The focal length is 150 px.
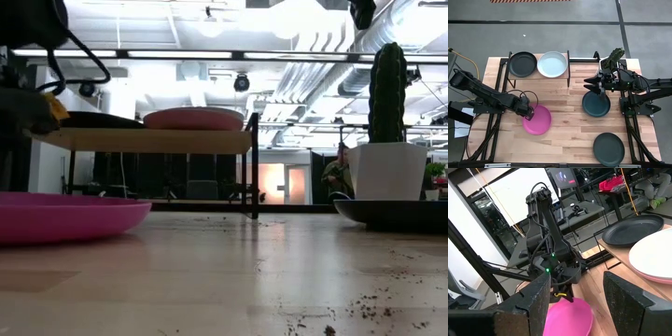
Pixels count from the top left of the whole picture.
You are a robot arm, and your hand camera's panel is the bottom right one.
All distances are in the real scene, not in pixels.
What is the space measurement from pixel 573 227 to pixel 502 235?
287.4 centimetres

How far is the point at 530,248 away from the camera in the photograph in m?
0.471

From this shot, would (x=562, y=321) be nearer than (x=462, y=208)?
Yes

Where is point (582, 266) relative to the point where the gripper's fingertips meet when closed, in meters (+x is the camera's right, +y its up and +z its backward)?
(0.093, -0.049, -0.612)

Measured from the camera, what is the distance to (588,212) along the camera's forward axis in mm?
1030

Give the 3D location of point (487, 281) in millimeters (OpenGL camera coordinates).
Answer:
(-325, -132, -686)

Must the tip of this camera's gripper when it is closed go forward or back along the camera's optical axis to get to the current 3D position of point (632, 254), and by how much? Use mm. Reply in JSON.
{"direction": "forward", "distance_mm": 266}

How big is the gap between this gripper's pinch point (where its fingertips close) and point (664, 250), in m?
0.346

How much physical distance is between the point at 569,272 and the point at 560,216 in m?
0.731

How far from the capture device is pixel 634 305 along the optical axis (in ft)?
0.215

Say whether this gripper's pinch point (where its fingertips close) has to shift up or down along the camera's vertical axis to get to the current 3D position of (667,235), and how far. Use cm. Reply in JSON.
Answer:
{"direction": "up", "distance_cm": 6.1}

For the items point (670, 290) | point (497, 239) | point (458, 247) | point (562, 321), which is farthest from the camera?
point (497, 239)

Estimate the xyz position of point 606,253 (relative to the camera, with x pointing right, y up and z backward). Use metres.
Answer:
(0.232, -0.006, -0.750)

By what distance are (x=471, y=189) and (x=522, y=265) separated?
3.064 meters

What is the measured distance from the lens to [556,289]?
48.5cm

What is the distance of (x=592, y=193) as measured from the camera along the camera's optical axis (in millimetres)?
3395

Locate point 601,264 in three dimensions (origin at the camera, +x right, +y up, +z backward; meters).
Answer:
(0.198, -0.060, -0.711)

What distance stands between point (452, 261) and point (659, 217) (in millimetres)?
3213

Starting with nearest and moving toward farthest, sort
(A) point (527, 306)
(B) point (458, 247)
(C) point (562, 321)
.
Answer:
(A) point (527, 306)
(C) point (562, 321)
(B) point (458, 247)

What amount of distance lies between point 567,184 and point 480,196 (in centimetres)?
292.9

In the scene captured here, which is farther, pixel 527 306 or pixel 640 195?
pixel 640 195

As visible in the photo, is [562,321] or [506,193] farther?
[506,193]

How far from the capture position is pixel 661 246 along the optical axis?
1.217 feet

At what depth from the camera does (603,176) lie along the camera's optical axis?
10.488ft

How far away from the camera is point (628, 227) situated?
0.552 metres

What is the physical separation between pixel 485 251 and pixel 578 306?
323.6cm

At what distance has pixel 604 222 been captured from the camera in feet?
11.355
